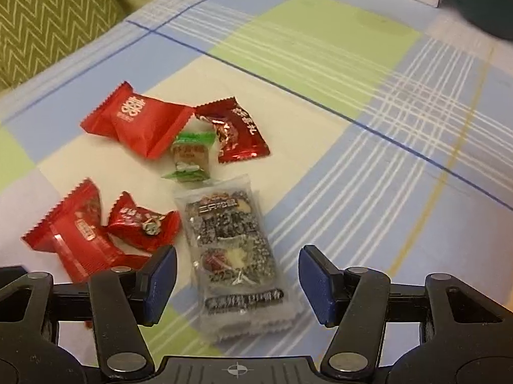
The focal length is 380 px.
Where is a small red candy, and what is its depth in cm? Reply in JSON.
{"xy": [142, 223], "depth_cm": 19.5}
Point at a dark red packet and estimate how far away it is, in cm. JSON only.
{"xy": [236, 134], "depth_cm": 24.3}
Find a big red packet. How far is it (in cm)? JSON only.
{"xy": [132, 124], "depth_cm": 23.9}
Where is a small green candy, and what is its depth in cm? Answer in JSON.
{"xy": [191, 157], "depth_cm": 22.8}
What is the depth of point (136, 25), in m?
0.377
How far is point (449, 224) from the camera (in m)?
0.198
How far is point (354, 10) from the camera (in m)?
0.378
